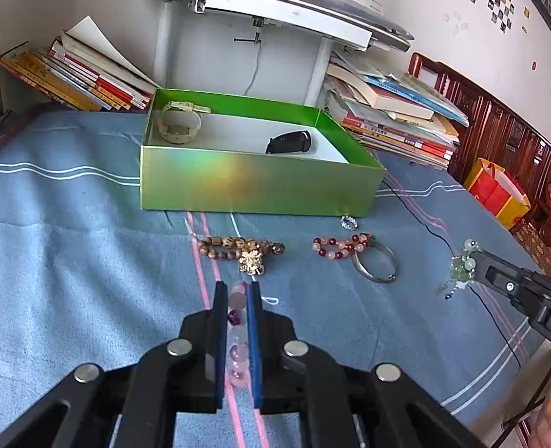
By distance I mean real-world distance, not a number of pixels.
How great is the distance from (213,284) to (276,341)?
0.164 meters

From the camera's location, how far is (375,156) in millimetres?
554

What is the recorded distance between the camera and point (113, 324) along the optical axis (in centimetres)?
18.0

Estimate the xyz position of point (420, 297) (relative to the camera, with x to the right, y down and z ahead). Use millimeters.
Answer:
(159, 79, 292)

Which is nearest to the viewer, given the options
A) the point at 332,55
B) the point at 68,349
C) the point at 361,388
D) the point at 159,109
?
the point at 361,388

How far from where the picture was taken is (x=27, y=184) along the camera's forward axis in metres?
0.252

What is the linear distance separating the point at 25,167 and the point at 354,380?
401mm

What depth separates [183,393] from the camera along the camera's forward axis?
63 millimetres

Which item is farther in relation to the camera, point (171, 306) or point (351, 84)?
point (351, 84)

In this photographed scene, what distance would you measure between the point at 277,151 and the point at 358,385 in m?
0.410

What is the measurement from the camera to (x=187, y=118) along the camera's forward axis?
0.402 meters

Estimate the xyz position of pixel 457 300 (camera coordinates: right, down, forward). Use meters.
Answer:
(0.220, 0.090, 0.303)

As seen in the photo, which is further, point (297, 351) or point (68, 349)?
point (68, 349)

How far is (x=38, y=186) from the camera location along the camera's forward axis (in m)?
0.255

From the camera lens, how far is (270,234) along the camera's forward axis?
308mm

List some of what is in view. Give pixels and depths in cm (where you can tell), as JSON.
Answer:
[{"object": "cream watch", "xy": [179, 125], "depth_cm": 40.5}, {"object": "black band", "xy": [287, 142]}, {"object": "silver bangle", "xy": [374, 262]}, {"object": "red bead bracelet", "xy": [337, 244]}, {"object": "small ring", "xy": [348, 223]}, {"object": "brown bead bracelet", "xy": [240, 248]}]

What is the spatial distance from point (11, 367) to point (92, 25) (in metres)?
0.452

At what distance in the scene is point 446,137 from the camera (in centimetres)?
57.7
